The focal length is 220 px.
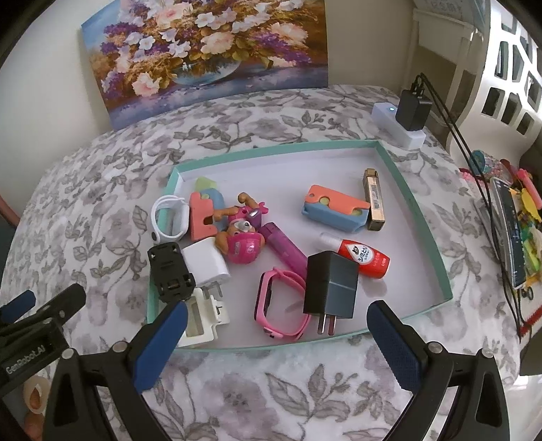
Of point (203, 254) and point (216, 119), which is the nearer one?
point (203, 254)

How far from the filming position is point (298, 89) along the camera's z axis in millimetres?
434

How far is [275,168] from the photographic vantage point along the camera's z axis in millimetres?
282

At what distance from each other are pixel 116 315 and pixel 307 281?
0.742 ft

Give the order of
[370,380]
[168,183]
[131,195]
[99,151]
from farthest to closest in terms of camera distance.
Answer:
[99,151]
[131,195]
[168,183]
[370,380]

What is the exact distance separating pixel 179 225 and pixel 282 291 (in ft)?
0.431

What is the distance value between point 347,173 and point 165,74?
0.469 m

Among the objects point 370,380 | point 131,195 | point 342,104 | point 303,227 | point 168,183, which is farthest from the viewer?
point 342,104

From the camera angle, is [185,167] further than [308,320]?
Yes

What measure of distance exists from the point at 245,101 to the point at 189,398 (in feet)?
1.668

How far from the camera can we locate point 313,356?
159 mm

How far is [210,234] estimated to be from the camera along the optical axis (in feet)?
0.702

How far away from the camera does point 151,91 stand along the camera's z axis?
41.1 centimetres

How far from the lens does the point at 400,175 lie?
0.744 ft

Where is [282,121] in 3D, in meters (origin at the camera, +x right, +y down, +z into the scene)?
(0.019, -0.174, 0.354)

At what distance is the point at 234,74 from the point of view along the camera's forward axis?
16.09 inches

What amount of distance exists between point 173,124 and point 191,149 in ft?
0.448

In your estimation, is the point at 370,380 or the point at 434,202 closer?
the point at 370,380

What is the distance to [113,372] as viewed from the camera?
0.044 m

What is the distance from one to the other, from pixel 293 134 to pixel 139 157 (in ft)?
0.961

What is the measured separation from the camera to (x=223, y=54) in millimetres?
370

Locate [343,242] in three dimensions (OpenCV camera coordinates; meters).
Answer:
(0.068, 0.020, 0.194)

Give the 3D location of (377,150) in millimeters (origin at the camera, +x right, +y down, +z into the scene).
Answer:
(150, -102, 271)
